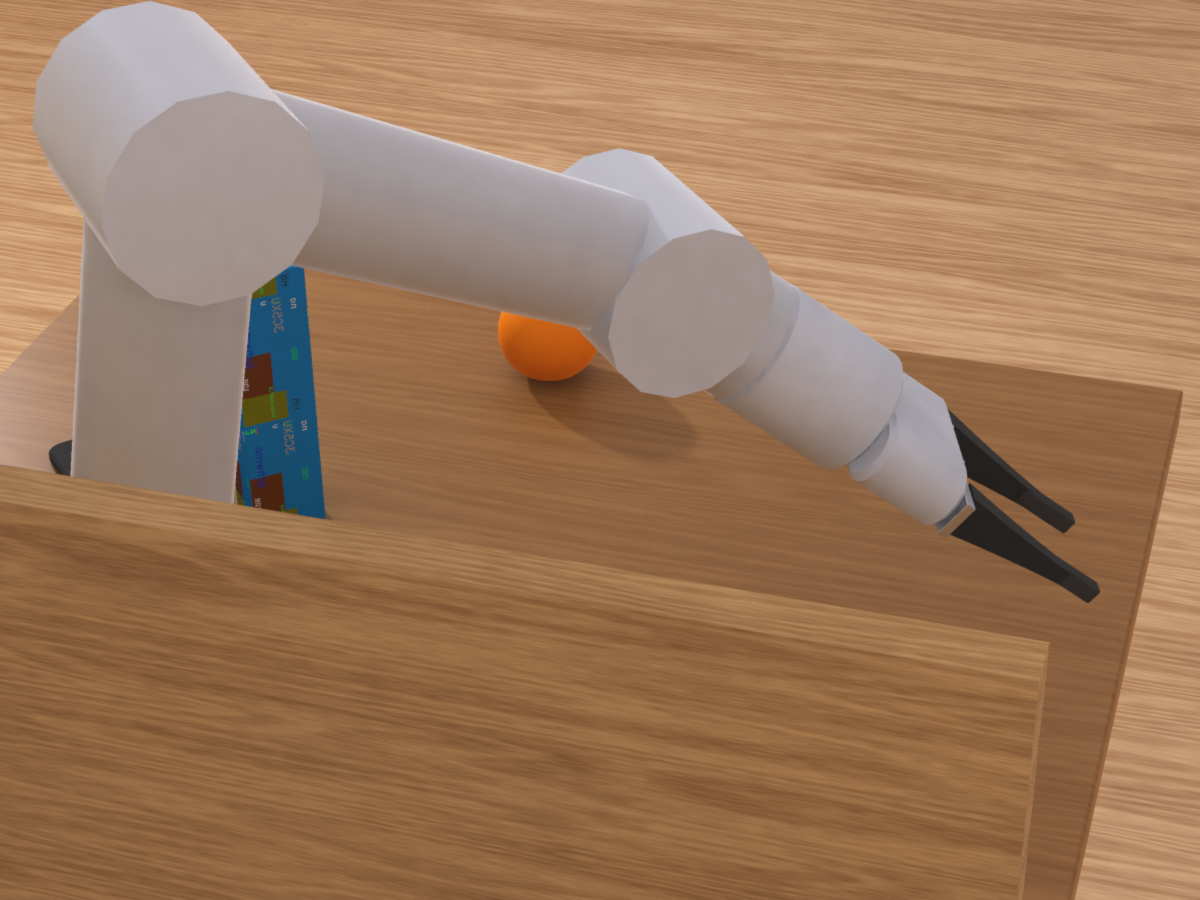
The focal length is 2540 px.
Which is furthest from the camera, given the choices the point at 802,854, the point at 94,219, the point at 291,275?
the point at 291,275

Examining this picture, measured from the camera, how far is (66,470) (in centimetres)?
166.0

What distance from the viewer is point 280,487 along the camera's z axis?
159.6 centimetres

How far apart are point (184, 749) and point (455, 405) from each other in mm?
871

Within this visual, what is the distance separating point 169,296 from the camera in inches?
40.64

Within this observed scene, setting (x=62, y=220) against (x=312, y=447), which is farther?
(x=62, y=220)

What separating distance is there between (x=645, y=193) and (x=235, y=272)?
30.4 cm

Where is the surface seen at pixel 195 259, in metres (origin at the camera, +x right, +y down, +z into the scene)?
(-0.164, -0.077, 1.029)

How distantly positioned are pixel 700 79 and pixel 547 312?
10.107ft

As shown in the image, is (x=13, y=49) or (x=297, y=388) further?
(x=13, y=49)

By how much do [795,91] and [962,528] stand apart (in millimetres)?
2920

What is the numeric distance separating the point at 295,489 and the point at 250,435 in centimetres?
5.4

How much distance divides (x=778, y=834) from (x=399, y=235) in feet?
1.321

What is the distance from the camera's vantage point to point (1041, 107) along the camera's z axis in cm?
414.8

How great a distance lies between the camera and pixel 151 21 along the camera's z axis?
3.469ft

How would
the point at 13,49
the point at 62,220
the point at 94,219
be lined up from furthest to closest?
the point at 13,49, the point at 62,220, the point at 94,219

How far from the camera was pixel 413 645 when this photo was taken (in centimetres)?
82.1

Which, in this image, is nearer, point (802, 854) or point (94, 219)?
point (802, 854)

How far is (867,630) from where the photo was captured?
0.776m

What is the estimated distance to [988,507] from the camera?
136.2 cm

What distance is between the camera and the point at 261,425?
5.140 ft

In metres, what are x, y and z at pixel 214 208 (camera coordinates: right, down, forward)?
(-0.155, -0.097, 1.022)

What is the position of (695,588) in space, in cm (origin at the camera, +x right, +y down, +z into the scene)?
(3.0, 4.3, 79.6)
